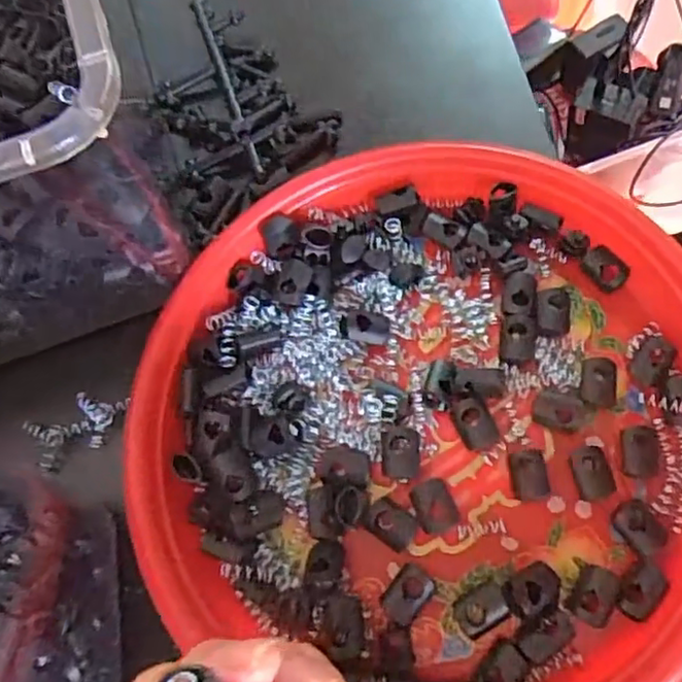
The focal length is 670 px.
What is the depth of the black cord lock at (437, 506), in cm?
26.7
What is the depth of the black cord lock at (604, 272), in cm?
30.0
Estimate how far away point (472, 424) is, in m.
0.273
